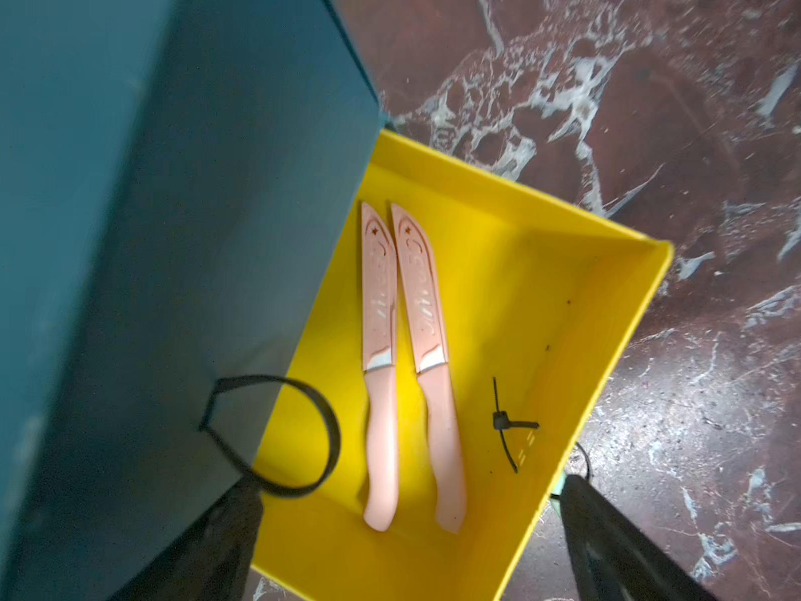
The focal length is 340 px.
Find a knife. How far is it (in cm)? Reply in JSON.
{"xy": [414, 249], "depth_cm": 18.5}
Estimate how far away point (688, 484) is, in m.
0.23
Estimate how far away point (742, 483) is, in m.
0.23
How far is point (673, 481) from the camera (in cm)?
23.7
